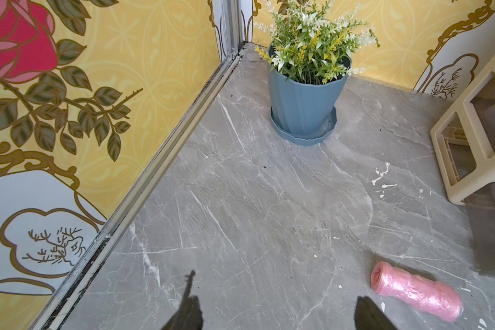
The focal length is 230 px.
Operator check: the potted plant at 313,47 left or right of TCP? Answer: right
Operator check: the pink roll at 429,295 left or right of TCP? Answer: right
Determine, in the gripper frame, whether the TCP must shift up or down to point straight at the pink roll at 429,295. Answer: down
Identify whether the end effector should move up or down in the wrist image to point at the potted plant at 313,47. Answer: up
